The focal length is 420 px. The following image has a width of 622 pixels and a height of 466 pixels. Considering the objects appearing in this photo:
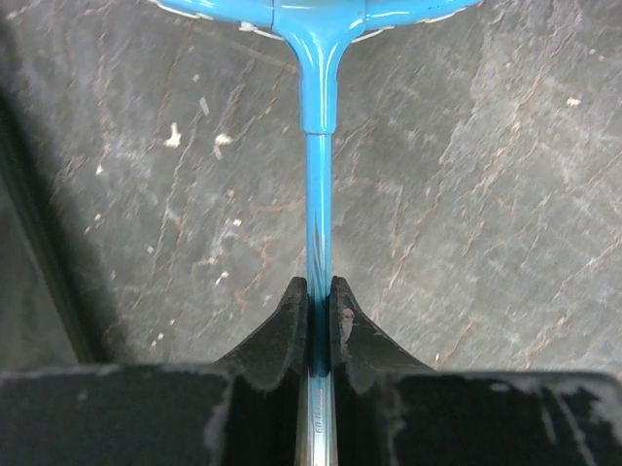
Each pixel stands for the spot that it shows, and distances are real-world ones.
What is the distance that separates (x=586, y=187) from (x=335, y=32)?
0.15 meters

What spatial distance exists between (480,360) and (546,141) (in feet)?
0.39

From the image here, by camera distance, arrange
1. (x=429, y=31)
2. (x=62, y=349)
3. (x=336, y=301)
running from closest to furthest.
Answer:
(x=336, y=301) < (x=429, y=31) < (x=62, y=349)

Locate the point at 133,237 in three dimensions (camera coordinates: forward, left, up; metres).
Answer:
(0.231, 0.096, -0.002)

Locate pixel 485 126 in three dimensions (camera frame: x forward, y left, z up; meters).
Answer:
(0.185, -0.078, 0.048)

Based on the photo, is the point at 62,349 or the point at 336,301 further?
the point at 62,349

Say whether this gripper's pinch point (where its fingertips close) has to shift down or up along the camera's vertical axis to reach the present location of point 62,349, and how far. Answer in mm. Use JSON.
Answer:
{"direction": "down", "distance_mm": 43}

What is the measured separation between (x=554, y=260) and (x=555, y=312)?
29mm

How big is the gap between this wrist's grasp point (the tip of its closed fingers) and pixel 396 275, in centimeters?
7.8

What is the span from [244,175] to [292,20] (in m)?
0.12

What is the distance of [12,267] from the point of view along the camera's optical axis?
0.693ft

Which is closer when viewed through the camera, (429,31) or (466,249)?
(429,31)

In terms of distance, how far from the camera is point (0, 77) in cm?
21.1

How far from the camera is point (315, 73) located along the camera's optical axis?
104 mm

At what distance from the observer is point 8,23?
20.2 centimetres

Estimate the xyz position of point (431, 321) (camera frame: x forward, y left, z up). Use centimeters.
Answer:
(22.1, -6.4, -4.7)

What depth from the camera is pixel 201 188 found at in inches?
8.49

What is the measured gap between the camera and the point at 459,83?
0.18m

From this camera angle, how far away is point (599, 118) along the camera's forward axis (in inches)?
6.96

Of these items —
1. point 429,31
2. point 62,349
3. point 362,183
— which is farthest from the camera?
point 62,349

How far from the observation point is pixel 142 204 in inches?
8.80

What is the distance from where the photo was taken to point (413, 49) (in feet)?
0.59

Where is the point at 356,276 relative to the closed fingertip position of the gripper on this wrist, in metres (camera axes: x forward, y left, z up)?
(0.070, -0.020, -0.003)

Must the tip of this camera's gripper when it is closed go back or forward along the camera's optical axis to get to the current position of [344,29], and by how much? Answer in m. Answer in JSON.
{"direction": "back", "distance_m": 0.049}

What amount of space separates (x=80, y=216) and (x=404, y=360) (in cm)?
21.2

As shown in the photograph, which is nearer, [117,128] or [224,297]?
[117,128]

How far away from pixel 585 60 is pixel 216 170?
0.564ft
